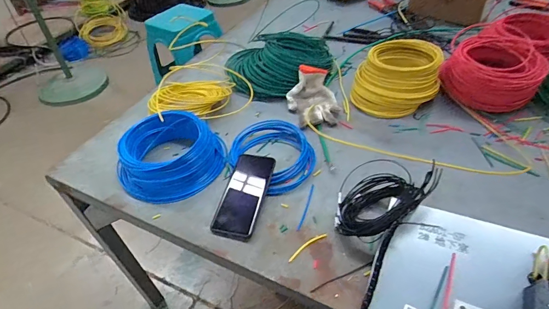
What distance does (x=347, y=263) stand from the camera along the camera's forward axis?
543 mm

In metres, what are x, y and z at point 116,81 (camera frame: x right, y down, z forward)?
(-0.952, -0.439, 2.154)

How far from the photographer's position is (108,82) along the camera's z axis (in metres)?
2.148

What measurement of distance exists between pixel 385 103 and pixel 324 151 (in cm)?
19.6

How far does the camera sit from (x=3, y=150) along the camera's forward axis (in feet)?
6.617

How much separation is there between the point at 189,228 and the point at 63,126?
185.2cm

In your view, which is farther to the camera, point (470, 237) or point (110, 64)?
point (110, 64)

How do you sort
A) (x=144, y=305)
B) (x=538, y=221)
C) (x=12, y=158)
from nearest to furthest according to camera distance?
(x=538, y=221), (x=144, y=305), (x=12, y=158)

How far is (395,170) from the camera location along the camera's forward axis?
61.0 cm

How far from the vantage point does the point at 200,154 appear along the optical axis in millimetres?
714

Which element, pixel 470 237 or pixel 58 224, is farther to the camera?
pixel 58 224

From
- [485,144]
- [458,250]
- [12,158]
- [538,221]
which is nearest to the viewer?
[458,250]

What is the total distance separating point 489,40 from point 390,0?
0.420 m

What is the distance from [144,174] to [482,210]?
63.4cm

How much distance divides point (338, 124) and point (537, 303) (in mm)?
478

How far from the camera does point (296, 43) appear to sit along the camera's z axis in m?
0.936

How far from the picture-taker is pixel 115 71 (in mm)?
2155

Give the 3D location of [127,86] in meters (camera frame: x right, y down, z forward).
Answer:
(-0.888, -0.412, 2.152)

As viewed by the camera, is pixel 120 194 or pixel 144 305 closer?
pixel 120 194

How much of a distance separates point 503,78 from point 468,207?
0.274 metres

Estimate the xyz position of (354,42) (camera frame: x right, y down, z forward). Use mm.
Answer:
(231, -325, 1034)

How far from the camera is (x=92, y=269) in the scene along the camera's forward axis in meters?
1.258

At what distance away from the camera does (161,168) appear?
27.21 inches
